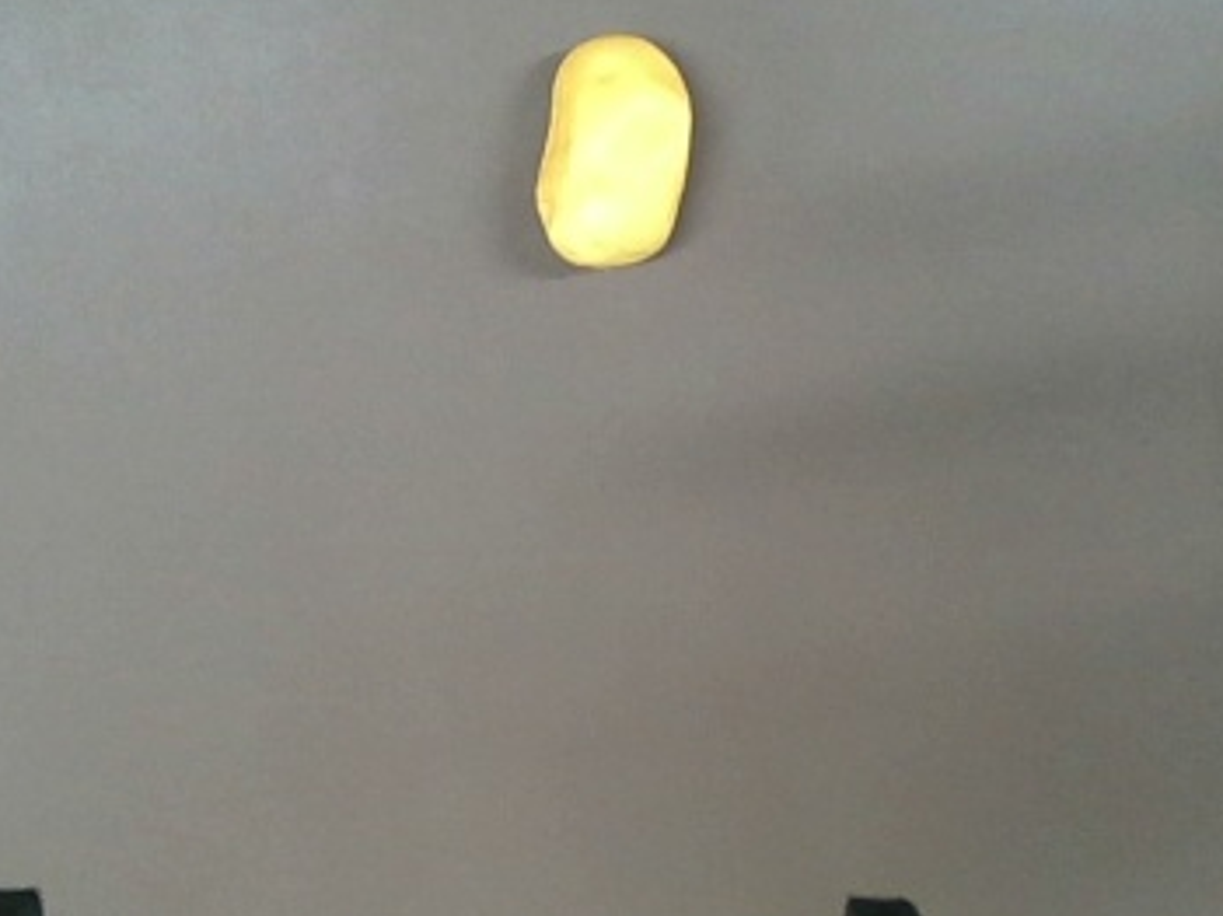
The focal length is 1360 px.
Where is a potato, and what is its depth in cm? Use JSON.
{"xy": [616, 155], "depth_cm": 53.5}
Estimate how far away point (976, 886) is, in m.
0.662
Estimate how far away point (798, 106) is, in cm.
57.5
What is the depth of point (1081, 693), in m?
0.638
